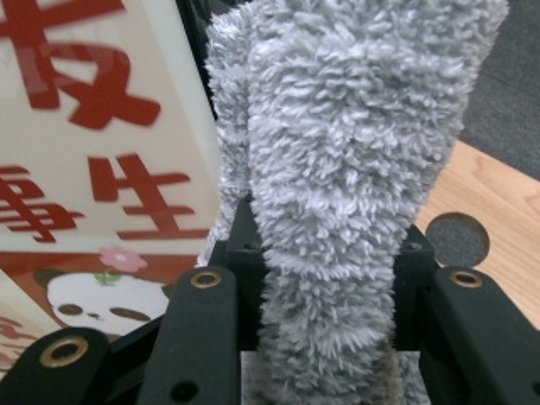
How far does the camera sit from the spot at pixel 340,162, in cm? ~7.0 centimetres
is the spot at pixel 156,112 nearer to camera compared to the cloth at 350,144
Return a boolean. false
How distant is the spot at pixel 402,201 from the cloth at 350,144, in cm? ~1.6 centimetres
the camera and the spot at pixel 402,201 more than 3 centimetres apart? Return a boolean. true
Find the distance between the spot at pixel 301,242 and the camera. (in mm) ~75 millimetres
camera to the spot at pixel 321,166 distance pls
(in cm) ~7.1 centimetres
